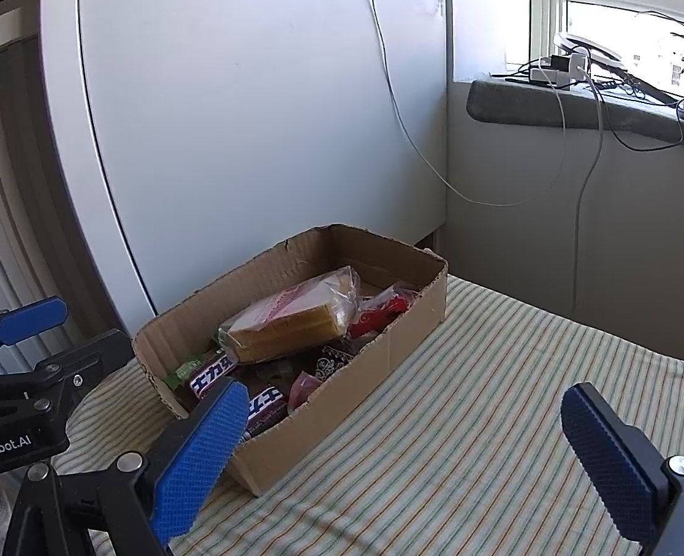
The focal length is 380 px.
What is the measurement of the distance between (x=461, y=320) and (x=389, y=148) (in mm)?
356

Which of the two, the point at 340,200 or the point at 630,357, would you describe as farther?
the point at 340,200

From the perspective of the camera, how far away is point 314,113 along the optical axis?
0.471 metres

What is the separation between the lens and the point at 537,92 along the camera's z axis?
0.537 metres

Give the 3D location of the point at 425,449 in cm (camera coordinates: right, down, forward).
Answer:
(5.7, 12.6, 25.2)

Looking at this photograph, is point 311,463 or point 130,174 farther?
point 130,174

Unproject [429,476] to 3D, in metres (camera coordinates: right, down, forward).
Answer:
(0.056, 0.139, 0.233)

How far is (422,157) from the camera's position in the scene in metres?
0.679

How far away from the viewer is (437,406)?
28.2cm

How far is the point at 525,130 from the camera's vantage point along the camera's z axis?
584 millimetres

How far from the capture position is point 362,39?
472mm

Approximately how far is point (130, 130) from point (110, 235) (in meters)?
0.102

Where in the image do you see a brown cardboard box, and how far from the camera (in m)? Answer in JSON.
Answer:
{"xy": [400, 328], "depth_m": 0.290}

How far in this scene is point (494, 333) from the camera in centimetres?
33.8

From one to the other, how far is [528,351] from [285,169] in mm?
357

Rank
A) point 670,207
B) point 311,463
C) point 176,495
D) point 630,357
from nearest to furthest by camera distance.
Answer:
point 176,495
point 311,463
point 630,357
point 670,207

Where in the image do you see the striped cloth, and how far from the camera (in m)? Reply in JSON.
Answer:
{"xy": [493, 439], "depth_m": 0.247}

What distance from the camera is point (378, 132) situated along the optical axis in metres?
0.571

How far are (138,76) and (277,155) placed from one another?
208 mm
